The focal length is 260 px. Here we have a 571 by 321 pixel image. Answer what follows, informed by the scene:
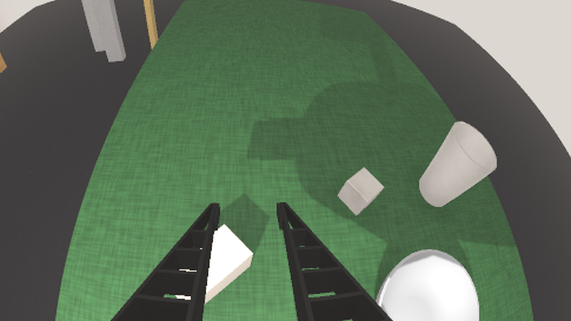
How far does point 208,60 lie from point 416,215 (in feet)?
1.432

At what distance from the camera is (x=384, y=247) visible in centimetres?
27.2

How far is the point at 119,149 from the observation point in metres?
0.290

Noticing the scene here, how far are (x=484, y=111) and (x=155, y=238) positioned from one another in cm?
271.2

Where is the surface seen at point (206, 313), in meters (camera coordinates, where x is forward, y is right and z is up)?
(0.198, -0.068, -0.142)

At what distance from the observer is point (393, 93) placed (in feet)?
1.575

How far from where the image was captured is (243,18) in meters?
0.606

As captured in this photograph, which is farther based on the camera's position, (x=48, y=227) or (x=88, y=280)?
(x=48, y=227)

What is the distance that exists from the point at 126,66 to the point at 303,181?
5.598 feet

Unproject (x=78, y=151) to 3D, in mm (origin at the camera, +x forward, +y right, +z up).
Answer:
(959, -1007, 50)

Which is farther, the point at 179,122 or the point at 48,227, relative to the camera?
the point at 48,227

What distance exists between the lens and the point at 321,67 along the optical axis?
489 millimetres

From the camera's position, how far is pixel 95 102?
117.6 cm

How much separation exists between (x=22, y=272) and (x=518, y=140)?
142.68 inches

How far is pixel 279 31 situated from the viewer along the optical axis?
1.890ft

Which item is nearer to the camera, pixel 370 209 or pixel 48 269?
pixel 370 209

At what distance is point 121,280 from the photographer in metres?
0.196

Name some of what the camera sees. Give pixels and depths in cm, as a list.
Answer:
- box [225, 261]: 19.1 cm
- bowl [433, 307]: 22.8 cm
- cup [457, 165]: 25.8 cm
- block [360, 191]: 27.3 cm
